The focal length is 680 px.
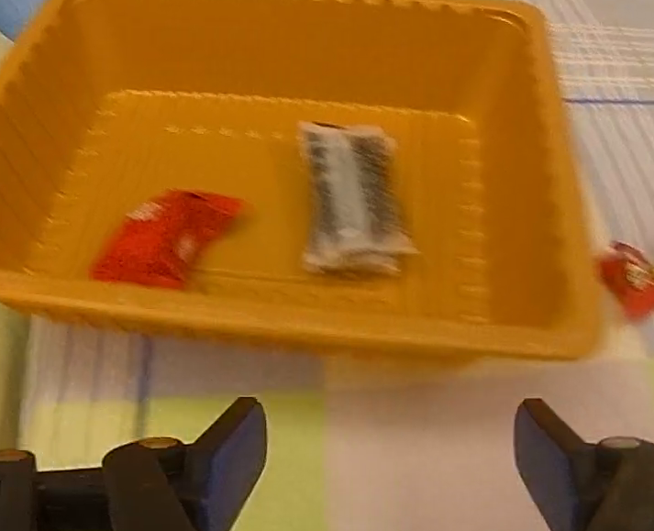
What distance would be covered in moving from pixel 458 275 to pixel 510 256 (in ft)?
0.097

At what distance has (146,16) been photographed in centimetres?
35.3

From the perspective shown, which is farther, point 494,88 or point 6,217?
point 494,88

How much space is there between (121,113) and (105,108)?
11mm

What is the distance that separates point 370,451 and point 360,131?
16.0 centimetres

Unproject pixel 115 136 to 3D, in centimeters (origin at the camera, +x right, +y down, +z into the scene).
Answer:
(-11.8, -7.0, 36.1)

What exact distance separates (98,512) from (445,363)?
207 millimetres

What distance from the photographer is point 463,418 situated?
27.0 centimetres

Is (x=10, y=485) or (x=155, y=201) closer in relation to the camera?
(x=10, y=485)

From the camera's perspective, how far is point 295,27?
0.351 meters

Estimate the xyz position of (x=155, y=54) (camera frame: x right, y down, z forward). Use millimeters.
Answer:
(-99, -119, 368)

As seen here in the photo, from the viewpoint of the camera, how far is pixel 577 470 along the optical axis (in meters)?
0.100

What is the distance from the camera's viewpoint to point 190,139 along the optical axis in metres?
0.361

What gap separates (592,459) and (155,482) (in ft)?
0.220

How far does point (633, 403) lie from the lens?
272mm

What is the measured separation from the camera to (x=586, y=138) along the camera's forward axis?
368 mm

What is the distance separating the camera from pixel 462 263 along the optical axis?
315mm

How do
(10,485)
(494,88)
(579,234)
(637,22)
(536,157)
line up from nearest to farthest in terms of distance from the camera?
(10,485), (579,234), (536,157), (494,88), (637,22)

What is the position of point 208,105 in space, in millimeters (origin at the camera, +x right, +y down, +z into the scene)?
(-68, -90, 376)

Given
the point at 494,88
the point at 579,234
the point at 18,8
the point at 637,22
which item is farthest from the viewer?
the point at 18,8

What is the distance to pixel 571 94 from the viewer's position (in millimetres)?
390

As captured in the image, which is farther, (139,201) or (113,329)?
(139,201)

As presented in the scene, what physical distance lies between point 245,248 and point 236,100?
10.5cm
